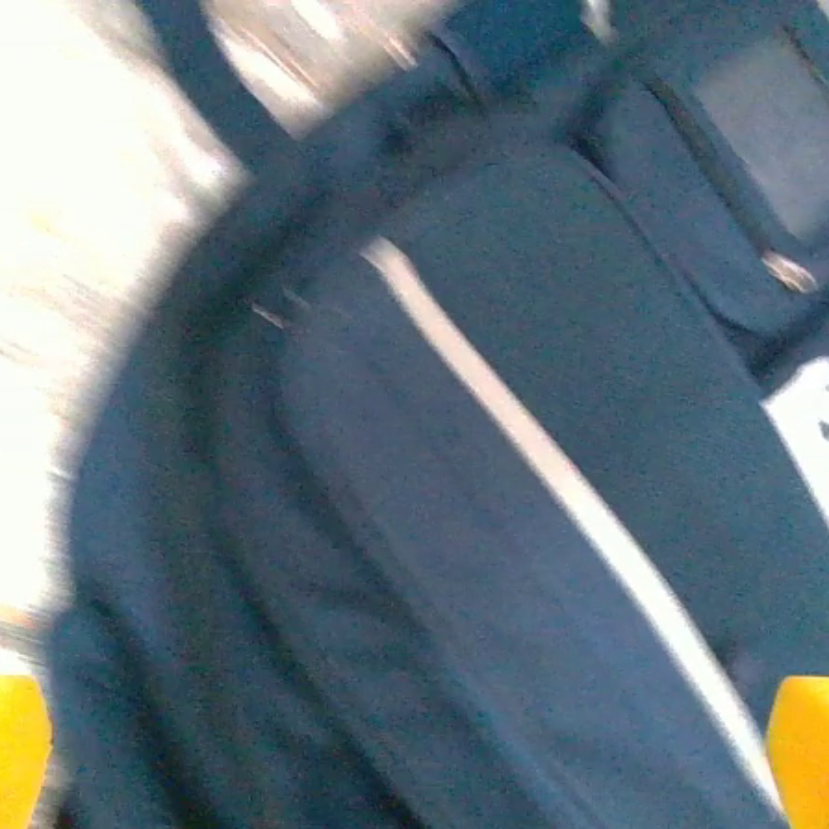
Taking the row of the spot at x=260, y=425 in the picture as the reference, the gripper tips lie below it.
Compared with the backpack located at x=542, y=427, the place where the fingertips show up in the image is lower.
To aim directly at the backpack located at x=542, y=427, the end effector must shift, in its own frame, down.
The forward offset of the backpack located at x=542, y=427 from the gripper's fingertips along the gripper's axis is 14.3 cm.
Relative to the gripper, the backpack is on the right.
